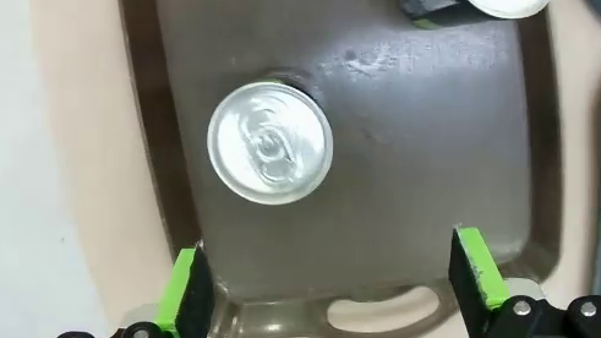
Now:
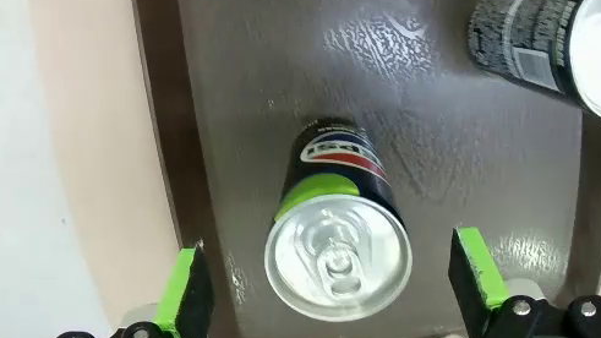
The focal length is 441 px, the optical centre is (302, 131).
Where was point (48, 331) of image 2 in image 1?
[36, 302]
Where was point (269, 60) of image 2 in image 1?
[229, 25]
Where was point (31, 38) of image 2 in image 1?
[29, 20]
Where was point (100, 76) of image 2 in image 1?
[88, 48]
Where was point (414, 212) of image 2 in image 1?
[366, 157]
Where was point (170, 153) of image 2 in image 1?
[145, 106]
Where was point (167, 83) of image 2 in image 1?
[142, 47]
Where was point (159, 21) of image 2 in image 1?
out of view
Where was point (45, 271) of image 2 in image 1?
[35, 237]
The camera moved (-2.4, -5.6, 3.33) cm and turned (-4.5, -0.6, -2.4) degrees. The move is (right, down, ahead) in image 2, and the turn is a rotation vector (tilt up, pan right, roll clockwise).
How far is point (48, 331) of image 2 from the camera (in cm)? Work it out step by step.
In image 1: (36, 302)
Lens distortion: too large to triangulate
Estimated depth ≈ 31.9 cm
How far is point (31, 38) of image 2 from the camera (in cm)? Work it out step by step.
In image 1: (29, 20)
Lens distortion: too large to triangulate
Estimated depth ≈ 25.2 cm
